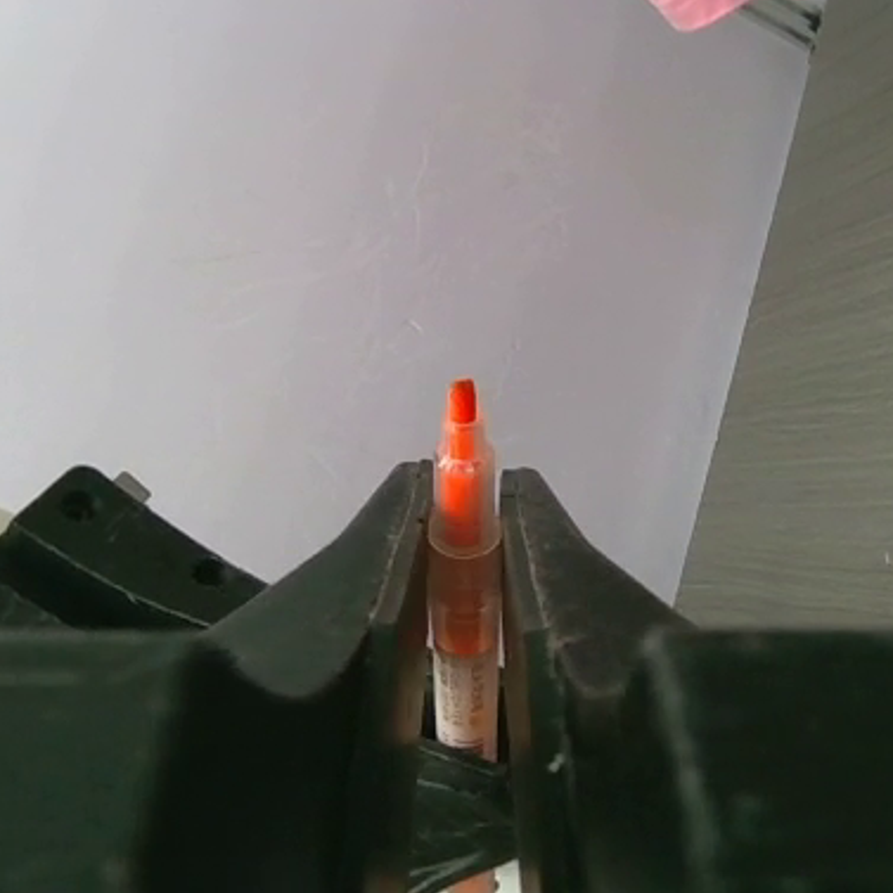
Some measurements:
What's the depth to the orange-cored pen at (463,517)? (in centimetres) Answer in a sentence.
The distance between the lens and the orange-cored pen at (463,517) is 11.8 cm.

